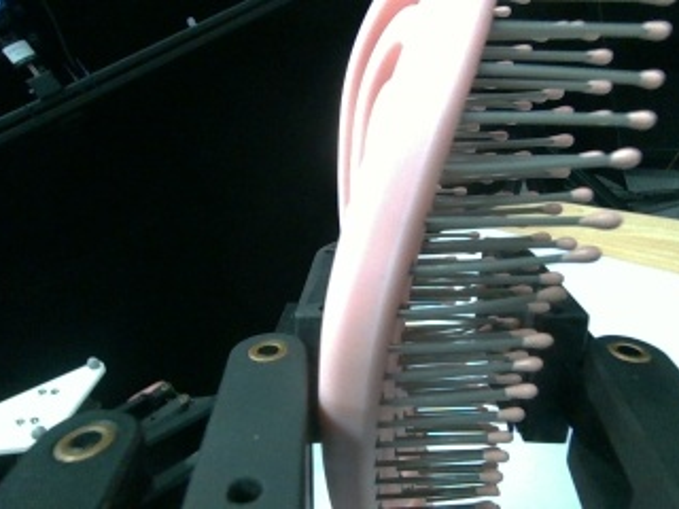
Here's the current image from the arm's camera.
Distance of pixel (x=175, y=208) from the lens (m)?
1.056m
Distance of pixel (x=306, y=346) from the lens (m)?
0.078m
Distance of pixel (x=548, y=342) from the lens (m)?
0.072m
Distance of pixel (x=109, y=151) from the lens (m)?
0.964m
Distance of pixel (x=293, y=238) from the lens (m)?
1.203m
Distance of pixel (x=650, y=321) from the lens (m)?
0.327m
